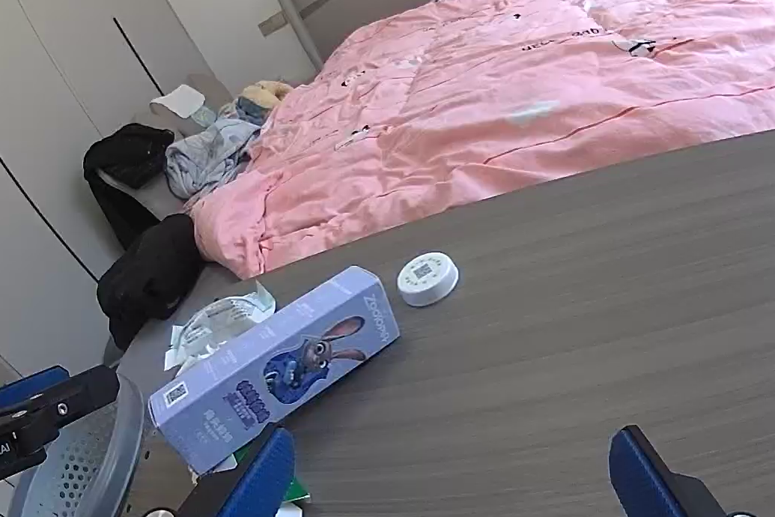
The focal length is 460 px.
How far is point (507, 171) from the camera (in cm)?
52.7
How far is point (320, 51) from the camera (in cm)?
202.2
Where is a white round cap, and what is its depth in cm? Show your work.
Location: (427, 276)
Edge pixels: (399, 293), (455, 265)
Size in pixels = sqrt((455 - 399)^2 + (293 - 265)^2) = 63 px
Actual size ≈ 4.0 cm
Depth = focal length * actual size / size in pixels = 460 * 4.0 / 63 = 29.2 cm
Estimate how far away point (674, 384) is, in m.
0.189
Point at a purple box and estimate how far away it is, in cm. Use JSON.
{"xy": [279, 368], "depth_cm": 23.1}
